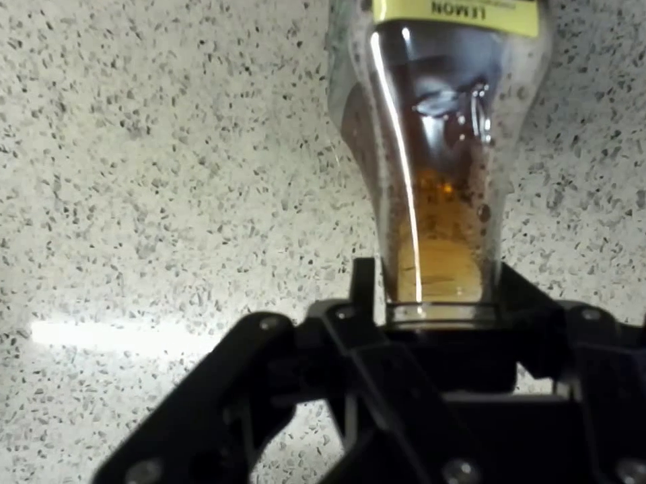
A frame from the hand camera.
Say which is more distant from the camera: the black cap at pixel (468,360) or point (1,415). point (1,415)
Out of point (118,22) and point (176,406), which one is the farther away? point (118,22)
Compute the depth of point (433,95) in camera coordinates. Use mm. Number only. 132
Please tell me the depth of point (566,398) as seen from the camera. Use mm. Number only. 92
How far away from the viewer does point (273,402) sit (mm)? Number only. 119
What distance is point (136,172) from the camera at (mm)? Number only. 247
